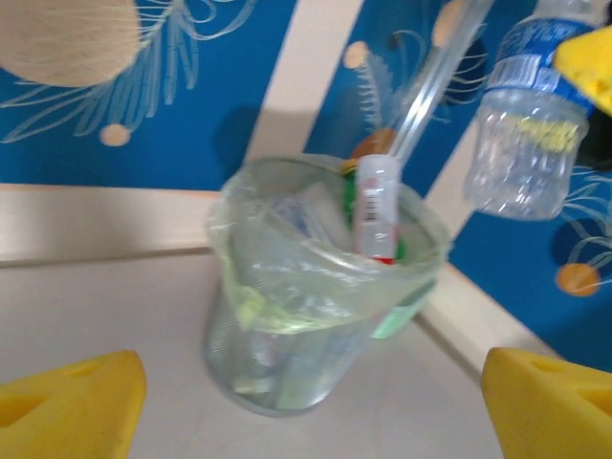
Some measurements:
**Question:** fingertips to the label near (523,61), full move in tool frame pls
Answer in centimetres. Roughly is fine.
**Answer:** In the gripper's own frame, the offset from the fingertips to the label near (523,61) is 13 cm right, 7 cm up and 19 cm forward.

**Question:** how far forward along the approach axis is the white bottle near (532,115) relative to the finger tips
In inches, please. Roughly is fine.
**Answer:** About 7 in.

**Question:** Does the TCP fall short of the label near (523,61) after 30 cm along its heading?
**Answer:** No.

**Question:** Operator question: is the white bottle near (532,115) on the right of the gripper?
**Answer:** Yes.

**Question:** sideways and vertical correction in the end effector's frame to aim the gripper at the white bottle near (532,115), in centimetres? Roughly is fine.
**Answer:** Move the gripper 14 cm right and 3 cm up.

